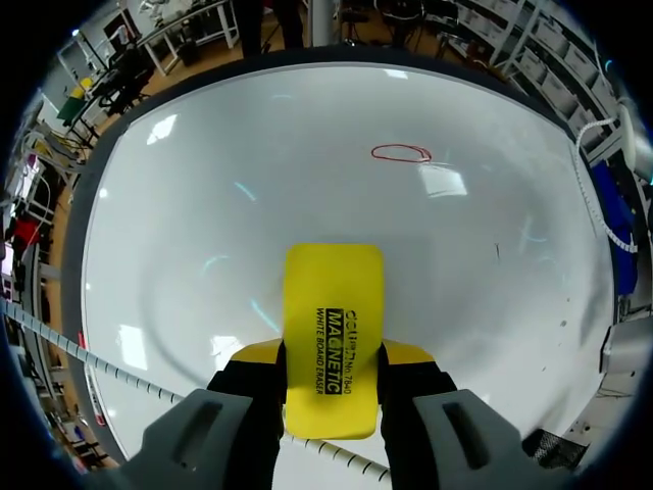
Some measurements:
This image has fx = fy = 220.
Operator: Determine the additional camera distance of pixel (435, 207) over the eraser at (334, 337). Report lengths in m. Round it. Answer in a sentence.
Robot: Subtracting the depth of the eraser at (334, 337) from that of pixel (435, 207) gives 0.05 metres.
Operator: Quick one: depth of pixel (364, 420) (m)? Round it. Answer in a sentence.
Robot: The distance from the camera to pixel (364, 420) is 0.08 metres.
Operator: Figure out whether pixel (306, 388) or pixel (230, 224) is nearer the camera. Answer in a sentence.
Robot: From the camera's viewpoint, the closer of pixel (230, 224) and pixel (306, 388) is pixel (306, 388).
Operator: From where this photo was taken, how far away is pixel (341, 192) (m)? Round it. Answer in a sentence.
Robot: Looking through the camera, pixel (341, 192) is about 0.14 metres away.
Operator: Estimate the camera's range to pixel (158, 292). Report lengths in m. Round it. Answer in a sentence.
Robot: The estimated depth of pixel (158, 292) from the camera is 0.13 metres.
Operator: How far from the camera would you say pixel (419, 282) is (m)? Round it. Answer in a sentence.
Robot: Looking through the camera, pixel (419, 282) is about 0.13 metres away.
